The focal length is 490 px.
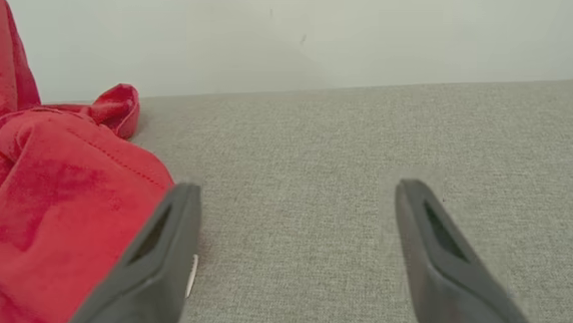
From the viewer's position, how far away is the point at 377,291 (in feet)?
0.709

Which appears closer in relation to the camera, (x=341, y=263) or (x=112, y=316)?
(x=112, y=316)

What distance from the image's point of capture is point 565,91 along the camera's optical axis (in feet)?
1.193

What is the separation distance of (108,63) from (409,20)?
0.381 meters

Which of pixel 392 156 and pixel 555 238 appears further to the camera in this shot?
pixel 392 156

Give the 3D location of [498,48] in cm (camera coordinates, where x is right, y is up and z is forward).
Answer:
(23.4, 12.4, 53.4)

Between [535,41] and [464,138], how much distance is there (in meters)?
0.282

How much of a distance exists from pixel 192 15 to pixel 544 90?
1.311 ft

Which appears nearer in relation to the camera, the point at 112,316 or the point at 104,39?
the point at 112,316

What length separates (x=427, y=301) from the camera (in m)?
0.087

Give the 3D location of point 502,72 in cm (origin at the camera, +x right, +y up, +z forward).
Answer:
(24.4, 10.0, 54.5)

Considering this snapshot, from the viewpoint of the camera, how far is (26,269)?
0.721 ft

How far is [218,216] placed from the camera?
27.8 centimetres

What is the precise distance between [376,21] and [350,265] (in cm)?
38.7

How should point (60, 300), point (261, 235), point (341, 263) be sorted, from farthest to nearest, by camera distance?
point (261, 235)
point (341, 263)
point (60, 300)

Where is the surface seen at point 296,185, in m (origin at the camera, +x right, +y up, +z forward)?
(0.006, -0.014, 0.294)

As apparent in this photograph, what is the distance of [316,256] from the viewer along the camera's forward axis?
24.0 centimetres

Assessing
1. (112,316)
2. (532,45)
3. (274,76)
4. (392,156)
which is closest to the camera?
(112,316)

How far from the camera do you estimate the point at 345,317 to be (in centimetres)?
20.7

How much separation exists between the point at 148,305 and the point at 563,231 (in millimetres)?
213

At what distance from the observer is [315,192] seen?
283 millimetres

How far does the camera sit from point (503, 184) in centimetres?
26.6

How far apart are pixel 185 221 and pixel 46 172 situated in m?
0.161
